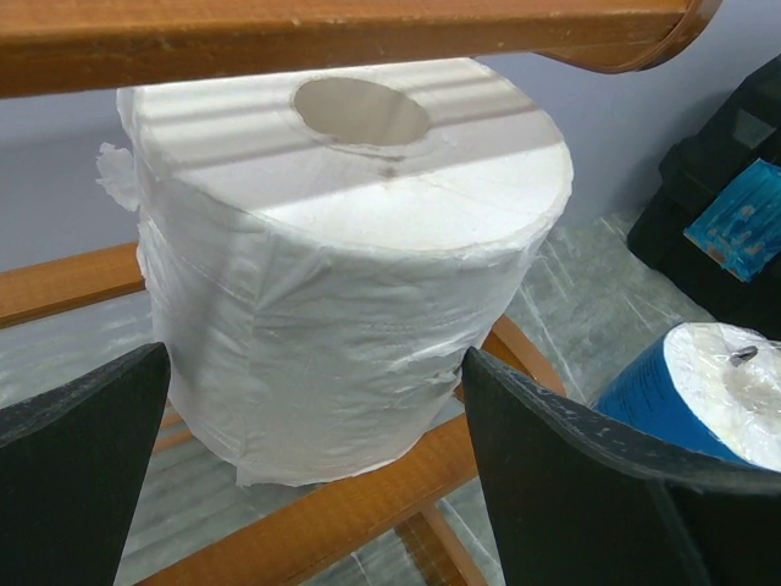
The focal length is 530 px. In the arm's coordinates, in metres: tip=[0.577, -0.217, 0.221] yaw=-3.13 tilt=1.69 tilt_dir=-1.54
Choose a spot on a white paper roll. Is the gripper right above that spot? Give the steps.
White paper roll: pixel (348, 194)
Spot straight below the gripper: (312, 358)
Gap right in the picture: about -0.001 m
Gap up in the picture: about 0.001 m
Picture right, in the arm's axes = (cos(yaw), sin(yaw)) = (cos(-3.13), sin(-3.13)) = (-1.000, -0.012)
Picture up, in the arm's axes = (-sin(yaw), cos(yaw)) = (0.012, -1.000)
Move = gap right * picture right + gap up * picture up = -0.001 * (-1.000, -0.012) + 0.001 * (0.012, -1.000) = (0.001, -0.001) m
Goal = tip + move = (0.577, -0.217) + (0.001, -0.001) = (0.578, -0.218) m
Length of the move = sqrt(0.001^2 + (-0.001)^2) = 0.001 m
Lined up (within 0.02 m)? 0.001 < 0.02, so yes
